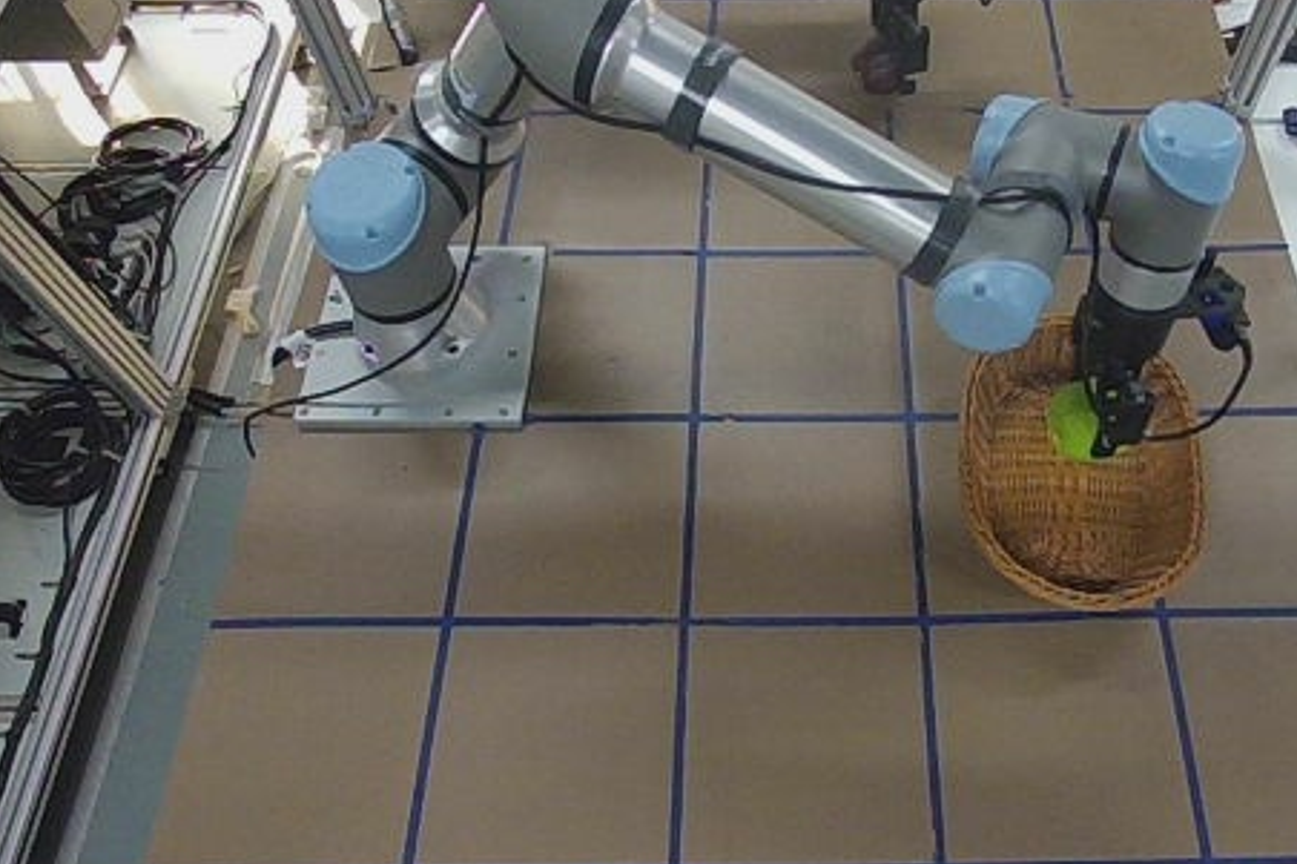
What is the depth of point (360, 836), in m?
0.962
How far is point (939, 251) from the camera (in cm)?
74.3
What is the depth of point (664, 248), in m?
1.305
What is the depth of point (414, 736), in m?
1.007
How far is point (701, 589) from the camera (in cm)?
108.4
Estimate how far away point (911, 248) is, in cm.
74.6
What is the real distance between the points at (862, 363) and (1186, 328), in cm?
38.1
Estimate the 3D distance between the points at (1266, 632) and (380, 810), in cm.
86.8
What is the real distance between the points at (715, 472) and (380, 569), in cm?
36.1
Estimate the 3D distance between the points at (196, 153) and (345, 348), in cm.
144.6
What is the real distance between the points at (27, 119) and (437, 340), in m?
1.887
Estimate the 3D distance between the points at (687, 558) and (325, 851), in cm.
42.5
